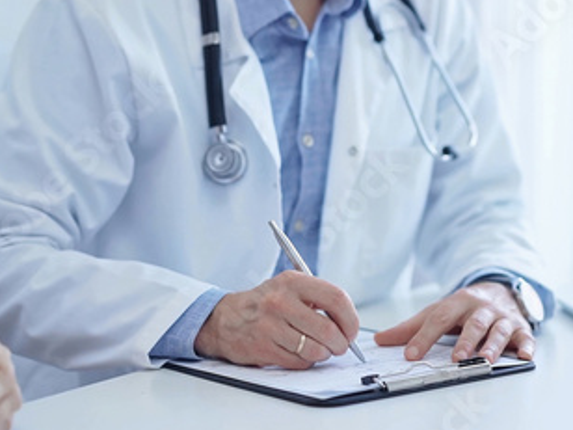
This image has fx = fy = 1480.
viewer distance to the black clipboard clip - 3.8ft.
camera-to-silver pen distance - 4.0ft.
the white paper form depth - 3.9ft.
